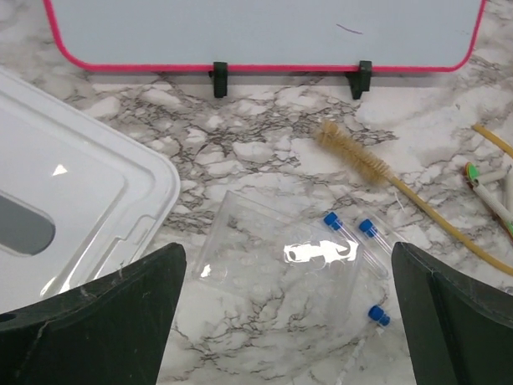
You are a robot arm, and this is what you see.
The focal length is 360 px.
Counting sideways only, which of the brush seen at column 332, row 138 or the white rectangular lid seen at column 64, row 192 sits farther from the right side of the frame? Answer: the white rectangular lid
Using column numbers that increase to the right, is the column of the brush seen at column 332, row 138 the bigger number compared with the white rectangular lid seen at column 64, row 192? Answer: yes
